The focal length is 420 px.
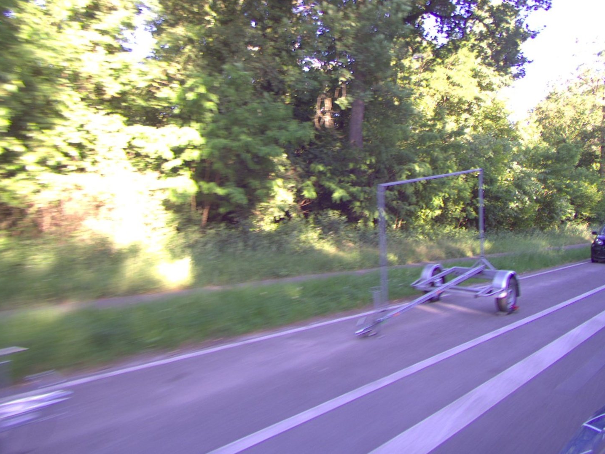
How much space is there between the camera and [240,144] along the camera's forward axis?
12706mm

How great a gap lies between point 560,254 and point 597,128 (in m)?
35.8

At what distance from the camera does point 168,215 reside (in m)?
11.1

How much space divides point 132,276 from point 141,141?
382 cm

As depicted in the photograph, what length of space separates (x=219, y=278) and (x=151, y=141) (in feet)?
13.2

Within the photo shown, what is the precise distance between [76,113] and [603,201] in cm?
4357

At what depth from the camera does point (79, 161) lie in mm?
11185

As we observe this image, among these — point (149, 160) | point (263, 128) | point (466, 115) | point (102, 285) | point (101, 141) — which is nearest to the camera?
point (102, 285)

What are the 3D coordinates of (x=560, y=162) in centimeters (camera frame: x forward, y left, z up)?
(3074, -1759, 427)

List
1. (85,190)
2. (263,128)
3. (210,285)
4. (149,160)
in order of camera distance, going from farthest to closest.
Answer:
(149,160)
(263,128)
(85,190)
(210,285)

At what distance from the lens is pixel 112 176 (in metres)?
10.6

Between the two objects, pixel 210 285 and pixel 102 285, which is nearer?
pixel 102 285

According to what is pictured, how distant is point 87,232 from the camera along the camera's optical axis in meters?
9.71

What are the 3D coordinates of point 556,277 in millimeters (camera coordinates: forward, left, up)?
(11769, -6571, -1268)

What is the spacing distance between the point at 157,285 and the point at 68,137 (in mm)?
4443

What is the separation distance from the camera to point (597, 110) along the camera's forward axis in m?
46.9

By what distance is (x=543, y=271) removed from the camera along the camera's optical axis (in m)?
13.0

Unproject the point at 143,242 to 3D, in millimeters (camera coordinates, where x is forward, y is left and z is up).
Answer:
(10044, 3969, -382)

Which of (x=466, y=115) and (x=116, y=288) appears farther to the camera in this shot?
(x=466, y=115)

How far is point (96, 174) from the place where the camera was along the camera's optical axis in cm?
1160

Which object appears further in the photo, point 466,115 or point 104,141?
point 466,115

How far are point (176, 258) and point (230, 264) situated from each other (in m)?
1.32

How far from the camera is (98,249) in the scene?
9358 mm
